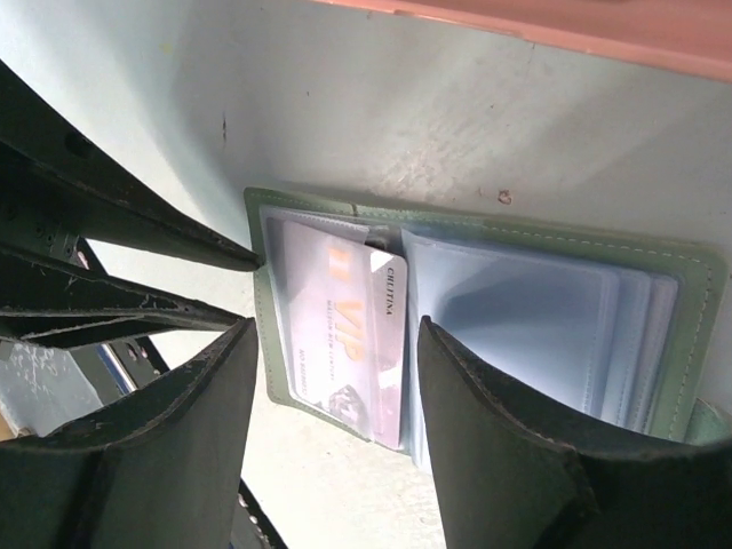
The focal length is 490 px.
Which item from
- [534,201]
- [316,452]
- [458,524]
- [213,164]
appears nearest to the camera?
[458,524]

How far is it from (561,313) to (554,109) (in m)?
0.057

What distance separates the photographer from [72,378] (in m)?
0.418

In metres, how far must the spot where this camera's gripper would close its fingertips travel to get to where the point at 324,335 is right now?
0.047

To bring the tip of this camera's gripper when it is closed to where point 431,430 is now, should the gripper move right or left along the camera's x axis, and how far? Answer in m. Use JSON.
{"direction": "right", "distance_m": 0.026}

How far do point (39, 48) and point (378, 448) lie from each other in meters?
0.271

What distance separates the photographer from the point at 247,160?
194mm

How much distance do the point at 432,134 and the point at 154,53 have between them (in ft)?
0.436

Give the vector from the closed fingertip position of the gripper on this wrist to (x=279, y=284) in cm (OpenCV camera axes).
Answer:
(-2.6, -1.3, 5.1)

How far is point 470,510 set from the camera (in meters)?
0.093

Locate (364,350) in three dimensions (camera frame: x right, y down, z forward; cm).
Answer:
(-0.1, 2.9, 18.6)

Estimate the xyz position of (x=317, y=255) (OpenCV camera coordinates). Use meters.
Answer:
(-0.018, -0.007, 0.182)

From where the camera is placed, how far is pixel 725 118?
106 millimetres

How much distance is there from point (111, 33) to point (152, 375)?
21.0cm

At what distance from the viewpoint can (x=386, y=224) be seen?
0.535 feet

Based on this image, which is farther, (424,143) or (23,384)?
(23,384)

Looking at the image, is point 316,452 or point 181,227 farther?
point 316,452

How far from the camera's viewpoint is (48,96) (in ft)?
0.876

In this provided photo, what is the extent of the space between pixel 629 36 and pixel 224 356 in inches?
4.36

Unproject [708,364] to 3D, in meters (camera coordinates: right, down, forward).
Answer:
(0.085, 0.022, 0.126)

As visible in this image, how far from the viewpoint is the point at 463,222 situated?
5.91 inches

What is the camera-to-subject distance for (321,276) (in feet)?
0.604

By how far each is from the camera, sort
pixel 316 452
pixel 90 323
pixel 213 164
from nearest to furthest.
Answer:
1. pixel 90 323
2. pixel 213 164
3. pixel 316 452

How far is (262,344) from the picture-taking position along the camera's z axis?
224mm

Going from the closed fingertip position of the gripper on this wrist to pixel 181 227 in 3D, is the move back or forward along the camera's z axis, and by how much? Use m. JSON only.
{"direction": "forward", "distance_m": 0.024}

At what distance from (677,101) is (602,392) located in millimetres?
80

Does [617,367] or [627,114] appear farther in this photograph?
[617,367]
